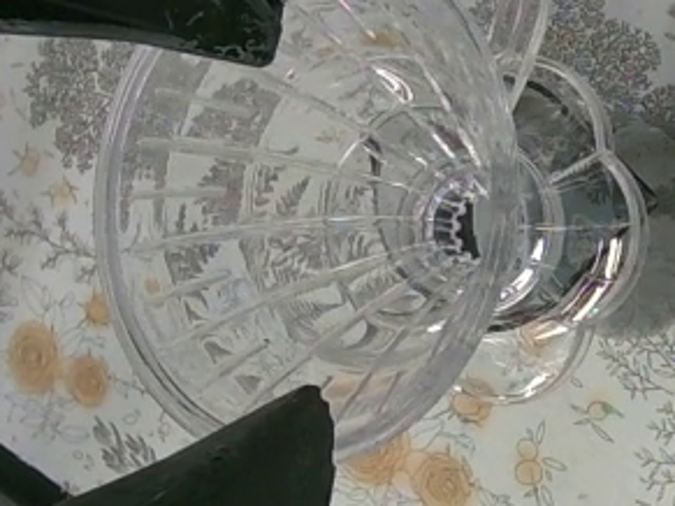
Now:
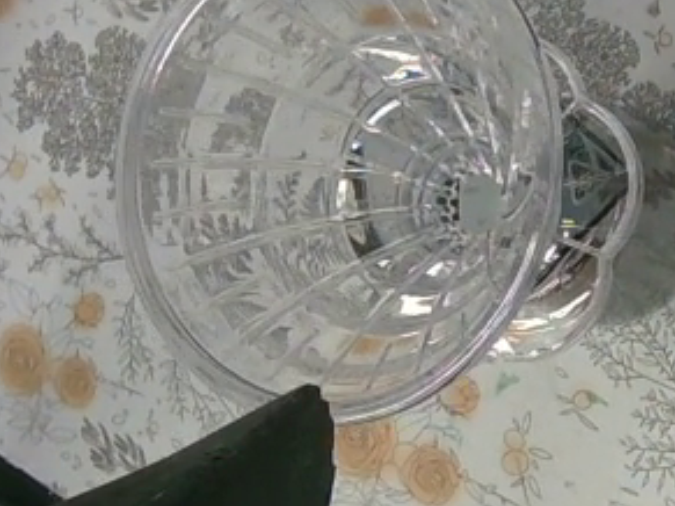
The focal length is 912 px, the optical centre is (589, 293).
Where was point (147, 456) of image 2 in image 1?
[156, 456]
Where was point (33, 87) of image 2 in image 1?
[46, 82]
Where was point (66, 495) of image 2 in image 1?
[74, 494]
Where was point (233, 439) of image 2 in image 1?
on the gripper
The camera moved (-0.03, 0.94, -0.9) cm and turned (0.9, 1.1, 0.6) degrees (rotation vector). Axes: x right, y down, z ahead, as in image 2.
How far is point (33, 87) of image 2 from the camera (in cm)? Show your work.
Same point in image 1: (46, 82)
Lens distortion: too large to triangulate
Estimated depth ≈ 48.8 cm
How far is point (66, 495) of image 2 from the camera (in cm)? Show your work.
Same point in image 1: (74, 494)
Lens distortion: small
Corrected for the turn = (74, 494) rotated by (-0.9, -1.1, -0.6) degrees = (51, 517)
Parallax in y = 517 - 495 = 22 px
Pixels from centre = 517 - 293 = 224 px
Depth = (focal length · move down - pixels from centre · move ahead) / parallax = (912 · 0.94 - 224 · (-0.9)) / 22 = (857.28 - (-201.6)) / 22 = 1058.88 / 22 = 48.1 cm
